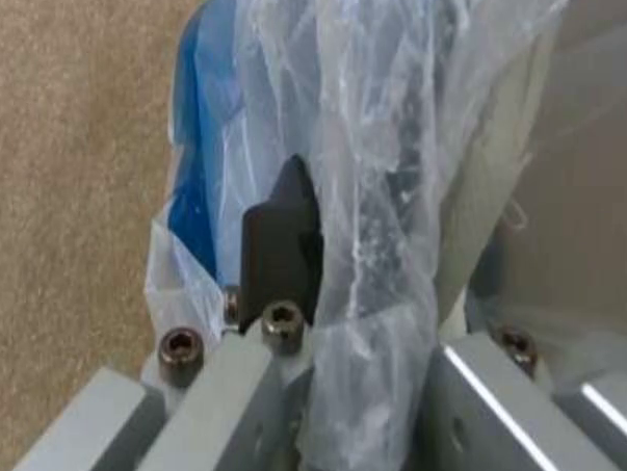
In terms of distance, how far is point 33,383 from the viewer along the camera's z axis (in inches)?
12.58

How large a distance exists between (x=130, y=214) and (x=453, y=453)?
314 mm

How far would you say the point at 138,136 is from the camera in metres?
0.377

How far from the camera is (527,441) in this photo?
0.075 m

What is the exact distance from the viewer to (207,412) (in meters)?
0.076

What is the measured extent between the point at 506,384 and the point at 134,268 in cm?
31.1

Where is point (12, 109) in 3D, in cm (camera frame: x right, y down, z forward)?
(-22.8, -7.2, 36.0)

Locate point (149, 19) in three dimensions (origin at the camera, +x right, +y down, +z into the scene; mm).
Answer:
(-137, -135, 404)

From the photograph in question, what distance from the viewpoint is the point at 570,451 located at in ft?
0.243

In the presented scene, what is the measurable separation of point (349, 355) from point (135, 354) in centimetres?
27.7

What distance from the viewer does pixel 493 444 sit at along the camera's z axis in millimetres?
82

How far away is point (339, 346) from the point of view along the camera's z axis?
98 millimetres

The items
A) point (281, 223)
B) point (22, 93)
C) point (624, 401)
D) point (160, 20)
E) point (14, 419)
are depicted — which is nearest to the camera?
point (624, 401)

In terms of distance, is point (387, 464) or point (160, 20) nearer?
point (387, 464)

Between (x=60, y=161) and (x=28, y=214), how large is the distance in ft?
0.122

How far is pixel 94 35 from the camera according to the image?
390mm

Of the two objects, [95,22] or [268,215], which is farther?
[95,22]
